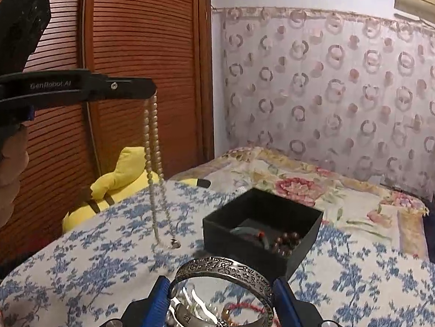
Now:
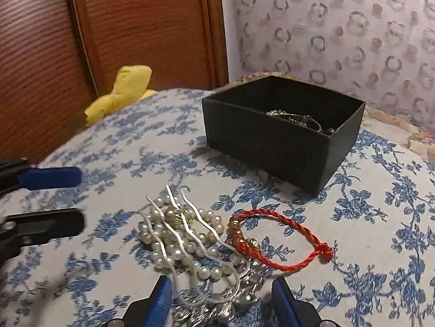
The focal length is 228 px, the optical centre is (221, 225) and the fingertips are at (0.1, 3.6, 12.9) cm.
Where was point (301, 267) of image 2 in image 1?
out of view
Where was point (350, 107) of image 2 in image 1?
[311, 217]
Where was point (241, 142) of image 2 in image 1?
[229, 254]
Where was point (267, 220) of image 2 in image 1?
[247, 309]
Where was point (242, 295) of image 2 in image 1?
out of view
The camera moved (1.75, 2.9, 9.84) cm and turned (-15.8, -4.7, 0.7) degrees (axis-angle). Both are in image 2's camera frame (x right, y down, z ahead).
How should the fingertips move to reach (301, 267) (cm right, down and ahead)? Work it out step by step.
Same point in image 1: out of view, so can't triangulate
Estimated depth ≈ 13.8 cm
Right of the camera ≈ 5.1 cm
Down from the camera ≈ 2.7 cm
From the fingertips = (right, down, depth) − fingertips = (5.1, 2.7, 13.8) − (0.1, 3.6, 12.9) = (5.0, -0.9, 0.9) cm
Would the fingertips close on that exact spot? maybe
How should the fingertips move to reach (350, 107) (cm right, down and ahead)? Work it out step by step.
Same point in image 1: (311, 217)
Lens distortion: too large to triangulate
Estimated depth ≈ 20.1 cm
Right of the camera ≈ 14.4 cm
Down from the camera ≈ -13.2 cm
From the fingertips = (right, down, depth) − fingertips = (14.4, -13.2, 20.1) − (0.1, 3.6, 12.9) = (14.3, -16.8, 7.2) cm
Would the fingertips close on that exact spot? no
